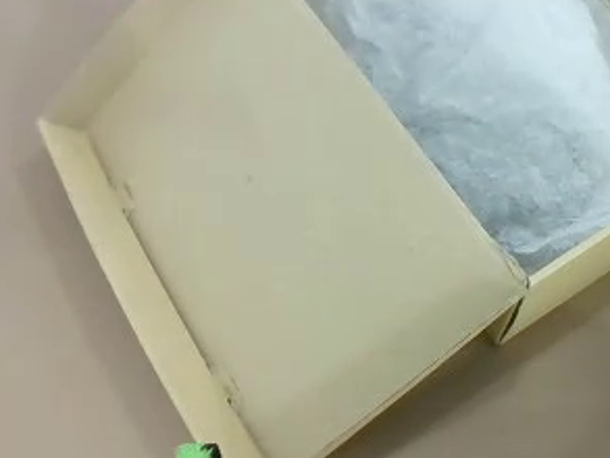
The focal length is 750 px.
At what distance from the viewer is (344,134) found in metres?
0.462

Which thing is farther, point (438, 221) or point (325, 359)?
point (325, 359)

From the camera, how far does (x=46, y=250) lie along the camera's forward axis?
56.7 cm

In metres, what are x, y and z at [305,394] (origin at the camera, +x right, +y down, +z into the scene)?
(-0.002, 0.104, 0.472)

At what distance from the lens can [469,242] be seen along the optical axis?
410mm

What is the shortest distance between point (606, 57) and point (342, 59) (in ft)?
0.628

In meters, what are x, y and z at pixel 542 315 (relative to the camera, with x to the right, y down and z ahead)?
(0.159, 0.059, 0.490)

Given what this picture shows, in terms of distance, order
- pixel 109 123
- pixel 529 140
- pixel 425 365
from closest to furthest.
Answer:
pixel 425 365 < pixel 529 140 < pixel 109 123

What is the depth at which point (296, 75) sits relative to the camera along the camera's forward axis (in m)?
0.486

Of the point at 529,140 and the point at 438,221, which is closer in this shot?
the point at 438,221

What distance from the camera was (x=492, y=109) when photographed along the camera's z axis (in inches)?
19.72

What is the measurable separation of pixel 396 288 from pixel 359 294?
0.026 meters

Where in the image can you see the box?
(273, 246)

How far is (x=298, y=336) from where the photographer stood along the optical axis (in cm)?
47.1

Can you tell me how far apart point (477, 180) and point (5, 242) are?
0.368 m

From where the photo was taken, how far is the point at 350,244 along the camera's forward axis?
1.486ft

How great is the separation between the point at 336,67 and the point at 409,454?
0.835ft

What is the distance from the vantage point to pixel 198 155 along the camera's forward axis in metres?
0.529
